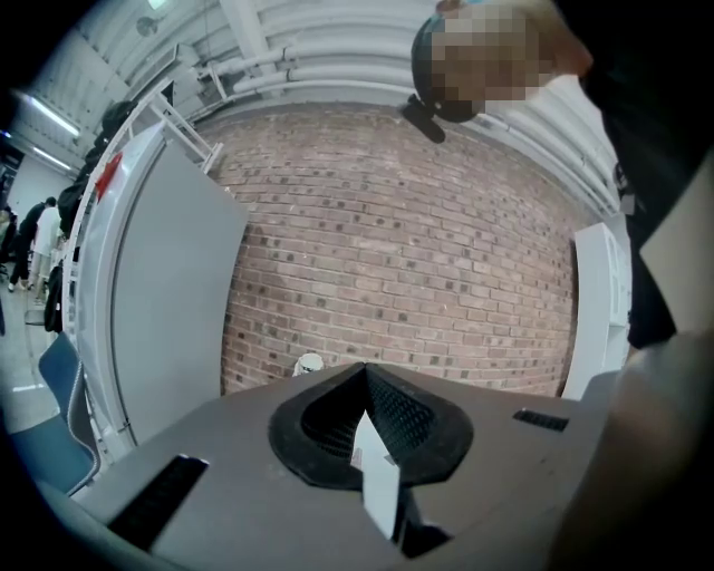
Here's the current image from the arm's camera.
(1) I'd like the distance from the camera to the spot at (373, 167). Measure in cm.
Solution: About 76.8 centimeters
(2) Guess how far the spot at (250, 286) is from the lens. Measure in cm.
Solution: About 70.6 centimeters
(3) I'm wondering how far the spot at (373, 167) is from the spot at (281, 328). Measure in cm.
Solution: About 89.8 centimeters
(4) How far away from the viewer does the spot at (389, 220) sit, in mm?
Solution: About 737 millimeters
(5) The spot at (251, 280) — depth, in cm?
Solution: About 70.9 centimeters
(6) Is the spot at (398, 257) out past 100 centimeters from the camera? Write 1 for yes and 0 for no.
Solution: 0
